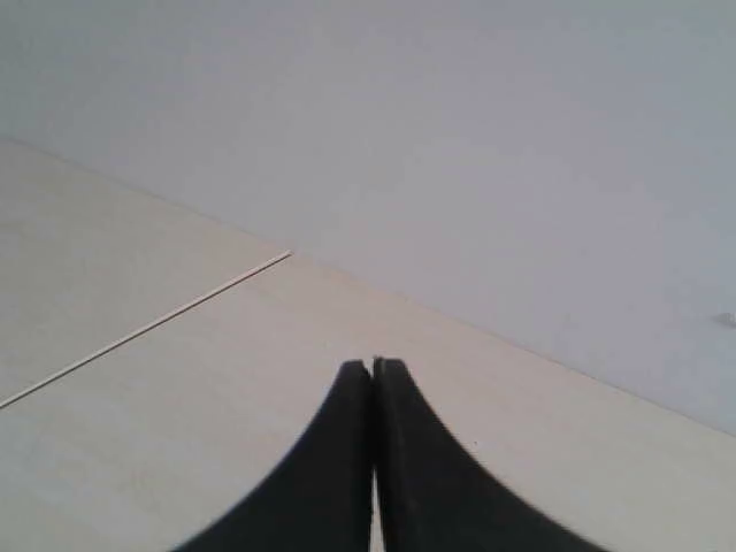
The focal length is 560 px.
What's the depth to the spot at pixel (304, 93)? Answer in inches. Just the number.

22.7

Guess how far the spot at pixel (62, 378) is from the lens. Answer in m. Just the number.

0.432

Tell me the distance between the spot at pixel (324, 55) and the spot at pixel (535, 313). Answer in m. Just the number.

0.331

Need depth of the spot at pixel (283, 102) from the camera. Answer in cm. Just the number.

58.9

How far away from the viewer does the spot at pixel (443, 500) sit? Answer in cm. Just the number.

6.8

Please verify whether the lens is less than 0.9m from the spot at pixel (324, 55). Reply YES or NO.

YES

